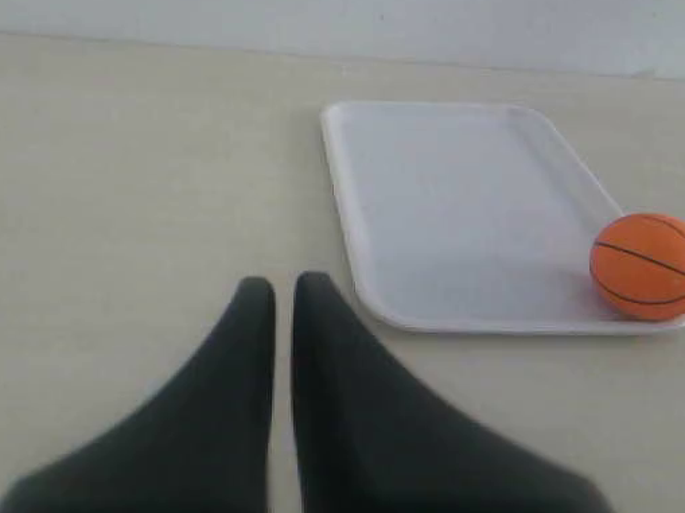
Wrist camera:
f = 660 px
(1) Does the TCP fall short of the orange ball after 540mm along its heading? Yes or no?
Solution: no
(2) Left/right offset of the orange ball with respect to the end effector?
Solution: 199mm right
